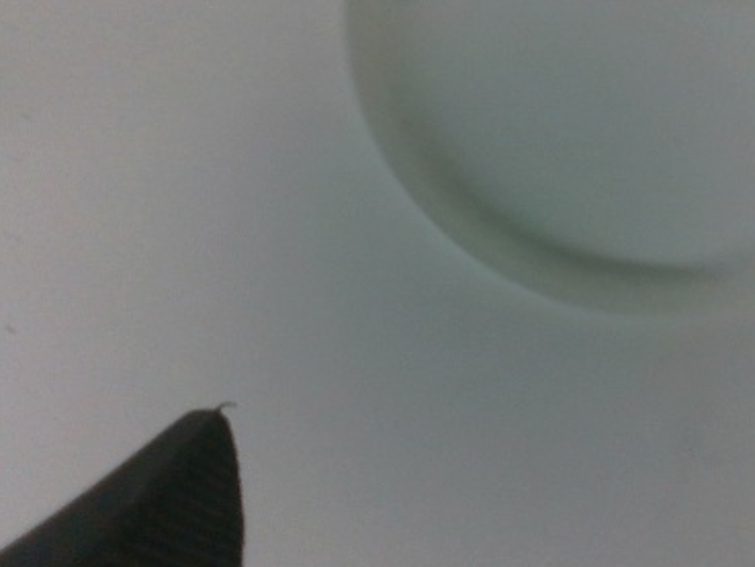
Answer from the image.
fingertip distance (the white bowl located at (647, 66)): 208 millimeters
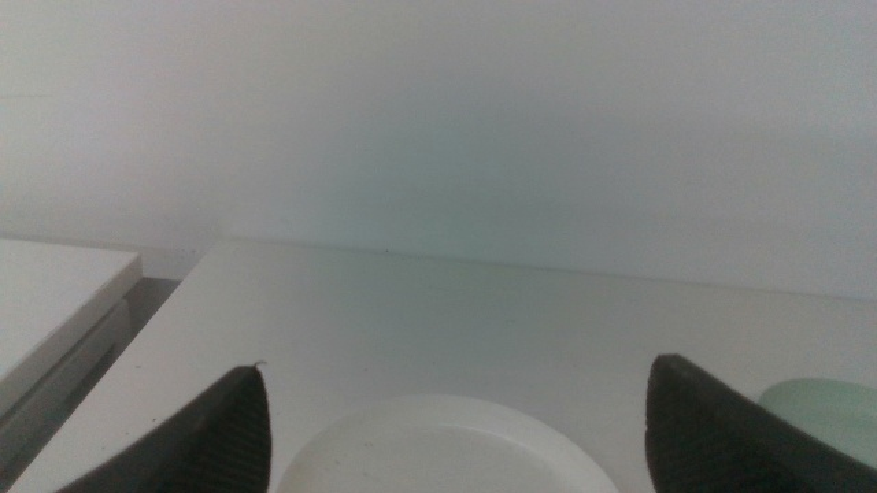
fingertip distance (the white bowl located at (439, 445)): 294 millimeters
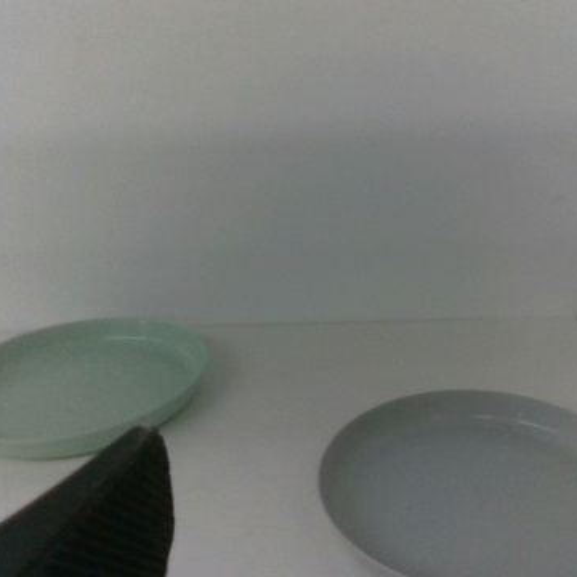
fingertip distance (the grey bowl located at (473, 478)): 337 millimeters
